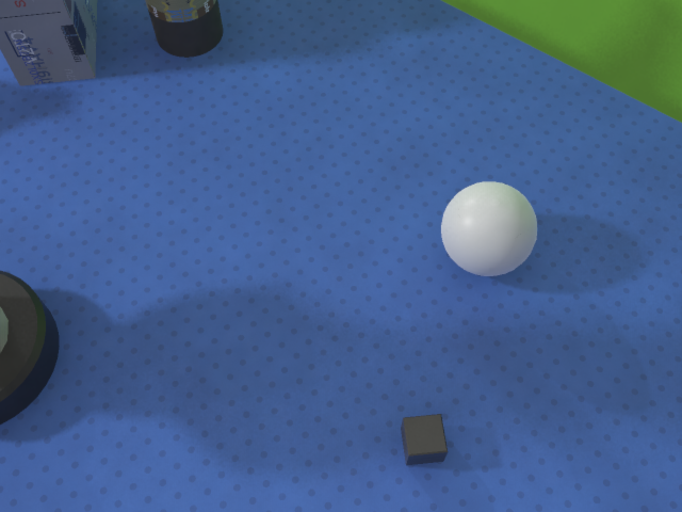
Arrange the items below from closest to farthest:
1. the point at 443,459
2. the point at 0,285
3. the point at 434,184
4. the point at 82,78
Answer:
the point at 443,459, the point at 0,285, the point at 434,184, the point at 82,78

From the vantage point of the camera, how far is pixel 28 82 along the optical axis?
63.6cm

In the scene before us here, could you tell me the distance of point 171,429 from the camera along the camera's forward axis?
0.491 metres

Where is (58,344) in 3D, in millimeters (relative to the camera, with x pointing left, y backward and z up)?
(195, -514, -61)

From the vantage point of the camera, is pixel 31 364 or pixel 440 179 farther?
pixel 440 179

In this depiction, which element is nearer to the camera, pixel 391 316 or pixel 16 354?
pixel 16 354

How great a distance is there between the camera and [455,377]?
0.508 metres

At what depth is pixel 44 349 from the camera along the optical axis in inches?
19.27

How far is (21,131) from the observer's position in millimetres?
614

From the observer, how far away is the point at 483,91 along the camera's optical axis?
63.5cm

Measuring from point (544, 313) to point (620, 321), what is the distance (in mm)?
54

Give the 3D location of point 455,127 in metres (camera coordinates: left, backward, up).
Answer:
(-0.095, -0.616, 0.106)

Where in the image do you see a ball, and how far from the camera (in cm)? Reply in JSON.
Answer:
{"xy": [489, 228], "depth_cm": 49.5}

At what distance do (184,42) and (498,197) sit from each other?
31.2cm

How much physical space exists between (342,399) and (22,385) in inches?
8.12

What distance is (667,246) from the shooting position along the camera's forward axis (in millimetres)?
559

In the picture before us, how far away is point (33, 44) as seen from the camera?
1.972ft

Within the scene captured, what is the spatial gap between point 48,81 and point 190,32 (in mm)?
129

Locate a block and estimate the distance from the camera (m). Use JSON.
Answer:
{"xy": [423, 440], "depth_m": 0.462}
